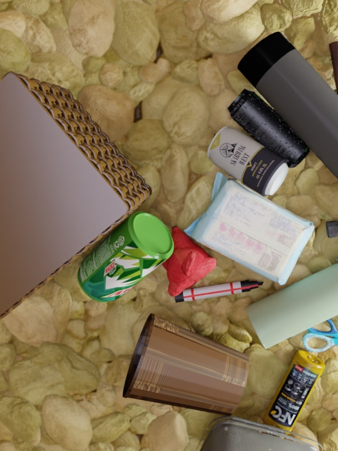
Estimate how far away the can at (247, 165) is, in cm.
86.9
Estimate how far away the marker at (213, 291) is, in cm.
93.6
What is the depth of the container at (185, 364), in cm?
90.4
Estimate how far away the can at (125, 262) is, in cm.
86.5
